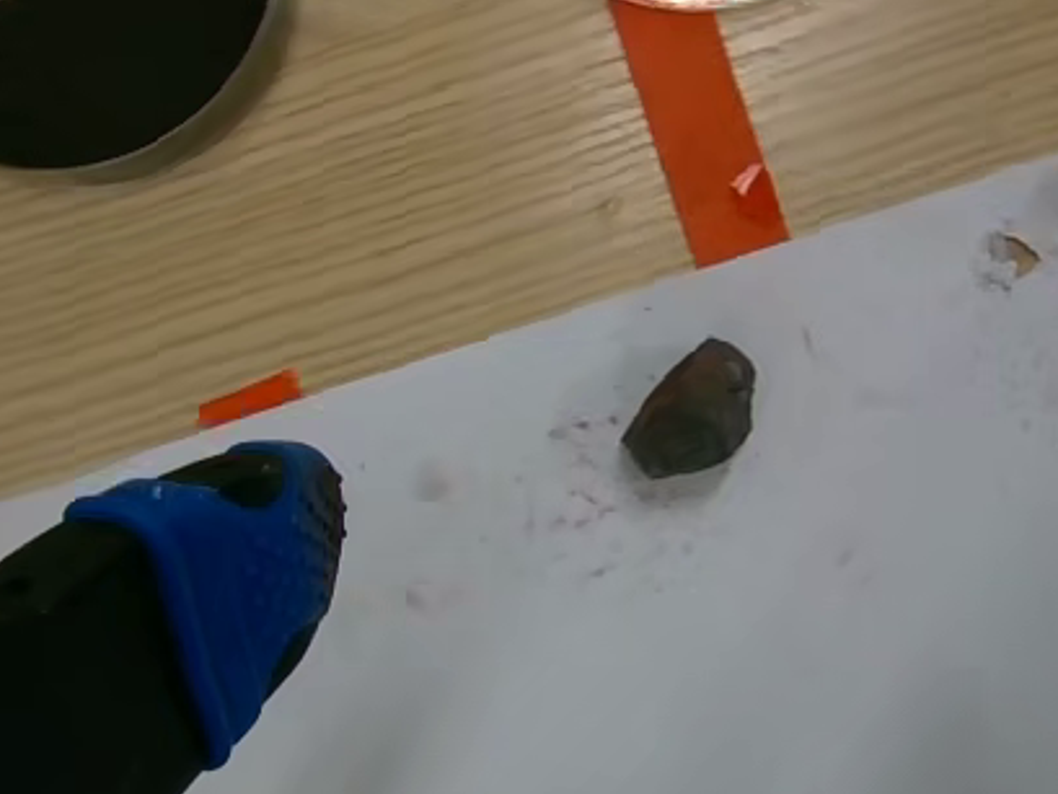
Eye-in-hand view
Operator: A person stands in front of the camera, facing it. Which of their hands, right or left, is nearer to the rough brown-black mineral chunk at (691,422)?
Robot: left
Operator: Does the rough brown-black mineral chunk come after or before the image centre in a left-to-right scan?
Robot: after
